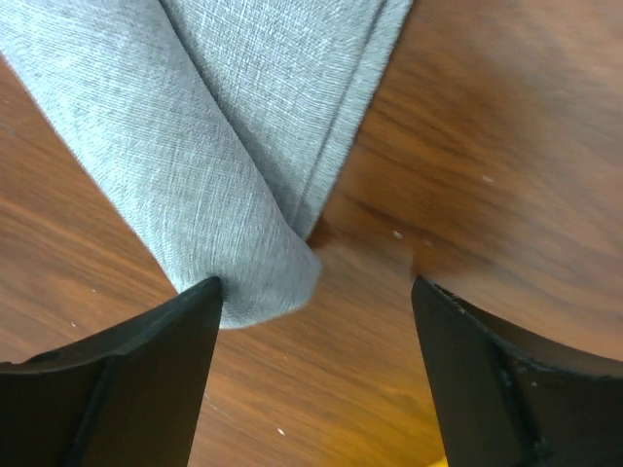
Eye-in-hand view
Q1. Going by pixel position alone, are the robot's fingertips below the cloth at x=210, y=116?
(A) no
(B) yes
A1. (B) yes

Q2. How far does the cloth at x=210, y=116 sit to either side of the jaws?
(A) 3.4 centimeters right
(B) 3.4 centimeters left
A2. (B) 3.4 centimeters left

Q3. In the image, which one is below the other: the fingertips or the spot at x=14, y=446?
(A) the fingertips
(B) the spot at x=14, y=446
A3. (B) the spot at x=14, y=446

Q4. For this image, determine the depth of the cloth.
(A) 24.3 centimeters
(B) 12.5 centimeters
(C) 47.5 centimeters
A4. (B) 12.5 centimeters

